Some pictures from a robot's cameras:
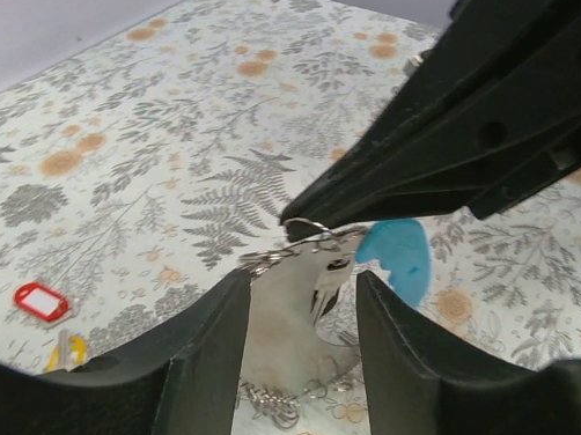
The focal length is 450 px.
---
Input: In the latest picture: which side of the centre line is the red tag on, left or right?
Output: left
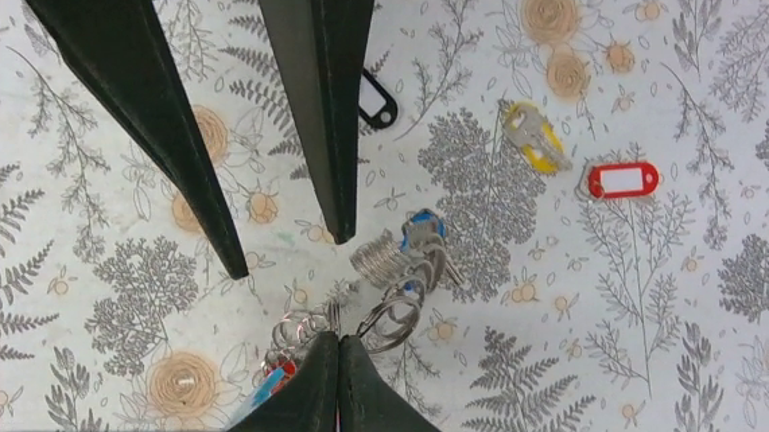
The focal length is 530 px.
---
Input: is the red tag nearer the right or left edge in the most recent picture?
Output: right
